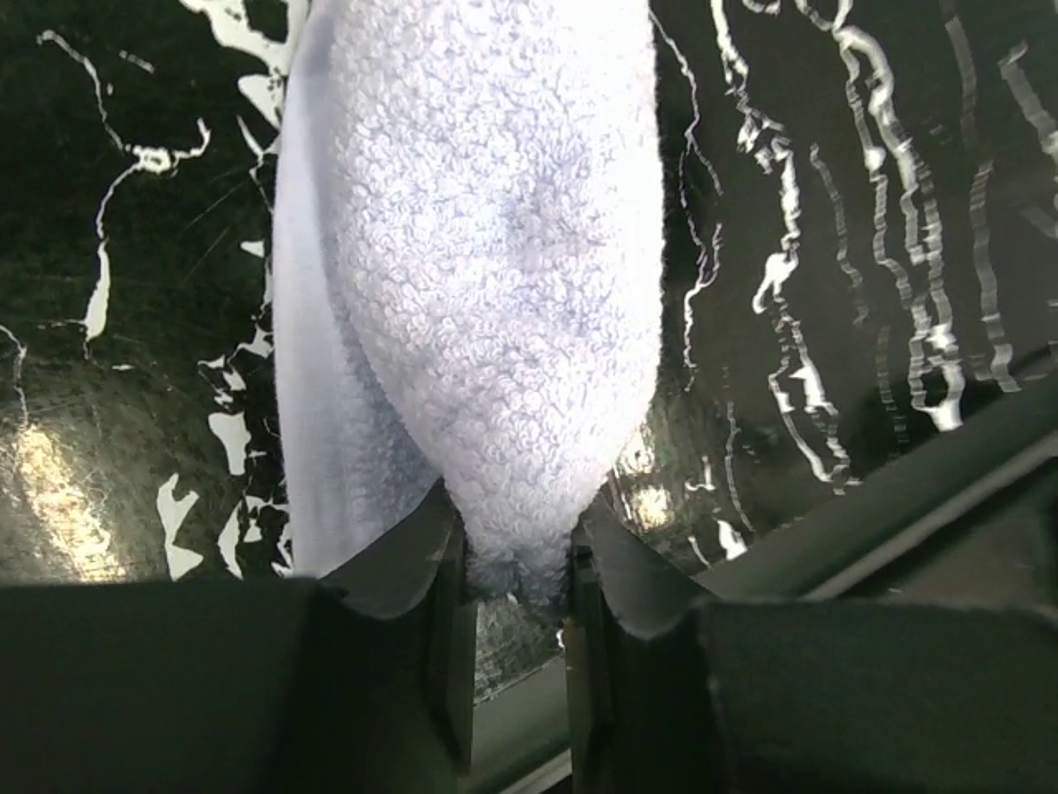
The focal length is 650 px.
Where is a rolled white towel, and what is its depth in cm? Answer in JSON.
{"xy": [496, 282], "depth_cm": 11.4}
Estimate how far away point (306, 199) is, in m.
0.130
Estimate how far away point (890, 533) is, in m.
0.231
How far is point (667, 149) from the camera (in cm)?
18.1
